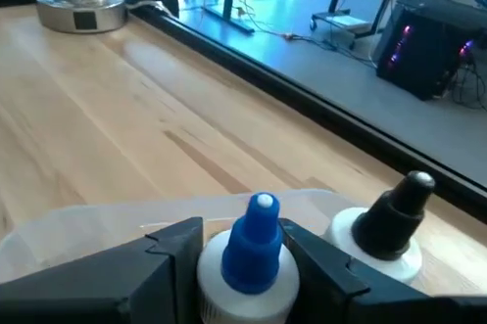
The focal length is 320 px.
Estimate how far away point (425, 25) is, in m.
2.129
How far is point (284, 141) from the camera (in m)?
0.294
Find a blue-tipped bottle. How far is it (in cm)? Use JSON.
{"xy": [249, 282], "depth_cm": 7.3}
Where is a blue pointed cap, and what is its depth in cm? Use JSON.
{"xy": [253, 248], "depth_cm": 6.9}
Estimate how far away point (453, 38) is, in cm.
202.9
